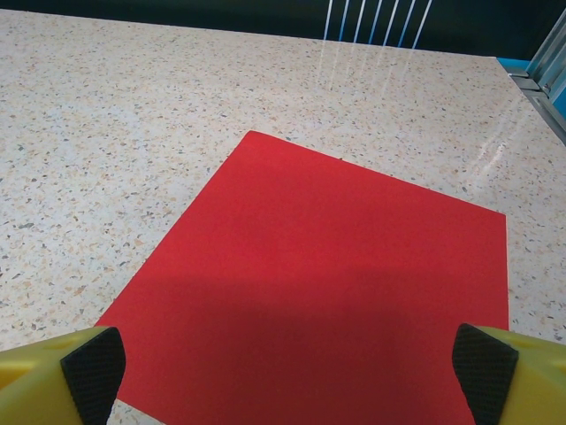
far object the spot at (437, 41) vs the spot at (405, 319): the spot at (437, 41)
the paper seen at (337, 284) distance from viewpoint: 0.194 m
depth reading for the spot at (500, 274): 0.208 m
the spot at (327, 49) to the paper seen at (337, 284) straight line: 0.291 m
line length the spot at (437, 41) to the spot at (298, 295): 0.390 m
